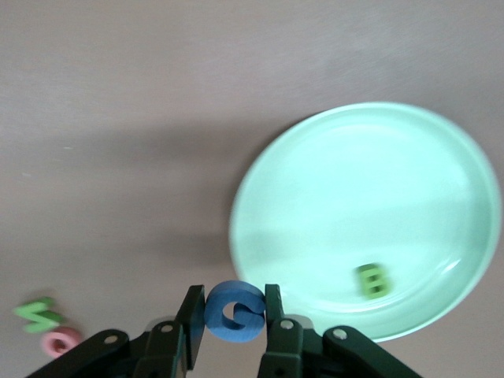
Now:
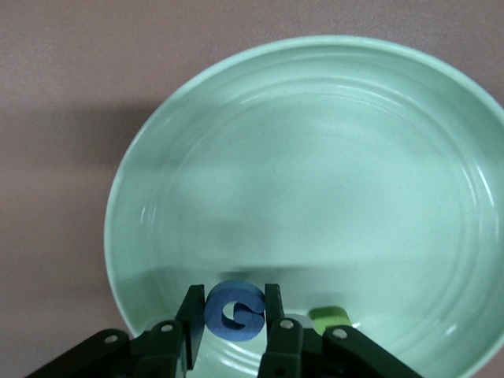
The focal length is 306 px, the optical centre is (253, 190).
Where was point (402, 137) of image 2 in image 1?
[406, 153]
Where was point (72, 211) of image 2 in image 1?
[197, 217]
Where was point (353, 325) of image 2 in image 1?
[385, 276]
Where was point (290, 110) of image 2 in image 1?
[336, 143]
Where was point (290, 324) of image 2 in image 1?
on the gripper
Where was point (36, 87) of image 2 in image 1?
[178, 142]
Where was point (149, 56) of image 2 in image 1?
[248, 118]
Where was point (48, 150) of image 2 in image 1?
[183, 179]
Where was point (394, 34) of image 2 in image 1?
[396, 93]
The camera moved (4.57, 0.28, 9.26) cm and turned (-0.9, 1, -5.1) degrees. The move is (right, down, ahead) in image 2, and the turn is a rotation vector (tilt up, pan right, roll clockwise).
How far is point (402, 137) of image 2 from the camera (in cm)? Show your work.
In image 1: (406, 153)
Lens distortion: small
Corrected for the turn = (406, 153) rotated by (0.9, -1, 5.1) degrees = (403, 162)
Disparity in y = 162 - 137 = 25 px
Pixels from centre = 162 - 190 = -28 px
Depth = (focal length * move down - pixels from centre * move ahead) / disparity = (306 * 0.28 - (-28) * 9.26) / 25 = (85.68 - (-259.28)) / 25 = 344.96 / 25 = 13.8 cm
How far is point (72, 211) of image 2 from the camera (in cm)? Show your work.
In image 1: (197, 217)
Lens distortion: small
Corrected for the turn = (197, 217) rotated by (0.9, -1, 5.1) degrees = (190, 207)
Disparity in x = 190 - 72 = 118 px
Pixels from centre = 190 - 253 = -63 px
Depth = (focal length * move right - pixels from centre * move ahead) / disparity = (306 * 4.57 - (-63) * 9.26) / 118 = (1398.42 - (-583.38)) / 118 = 1981.8 / 118 = 16.8 cm
